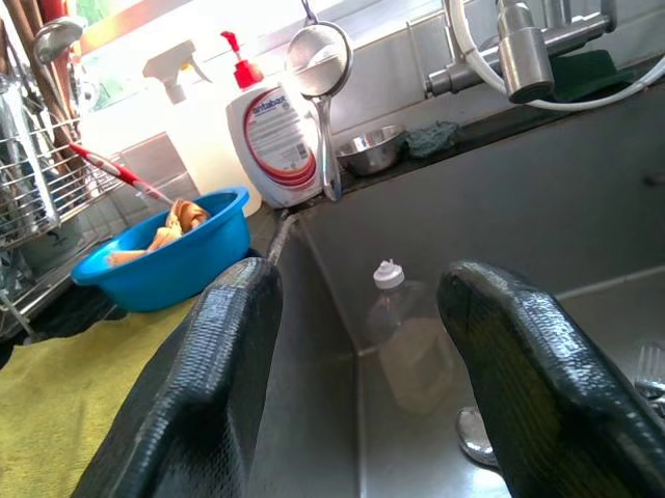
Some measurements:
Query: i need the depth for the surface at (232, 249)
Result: ~0.365 m
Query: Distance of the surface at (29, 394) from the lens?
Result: ~0.305 m
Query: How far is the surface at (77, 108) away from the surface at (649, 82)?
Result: ~0.616 m
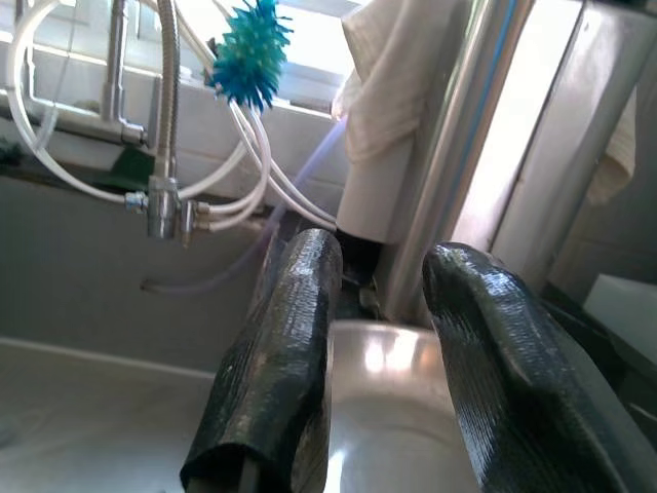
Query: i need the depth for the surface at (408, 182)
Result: ~0.326 m
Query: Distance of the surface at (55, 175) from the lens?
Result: ~0.457 m
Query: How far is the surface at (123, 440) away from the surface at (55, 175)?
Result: ~0.304 m
